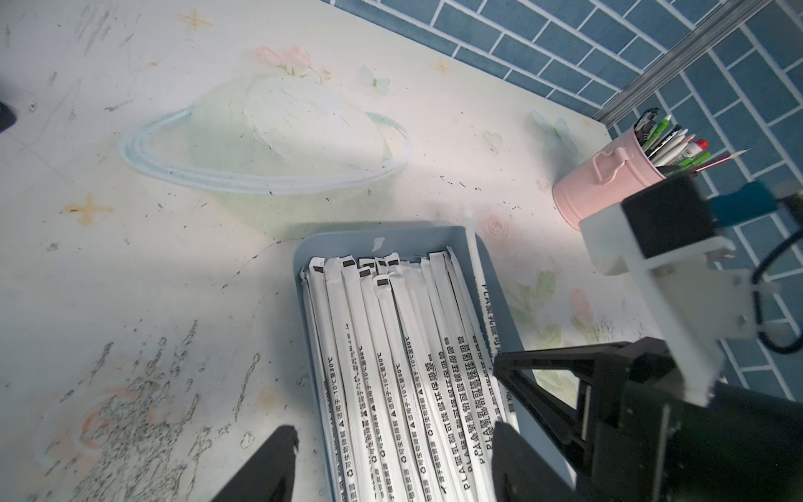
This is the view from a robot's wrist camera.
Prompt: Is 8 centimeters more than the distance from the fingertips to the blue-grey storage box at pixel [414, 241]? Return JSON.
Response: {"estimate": false}

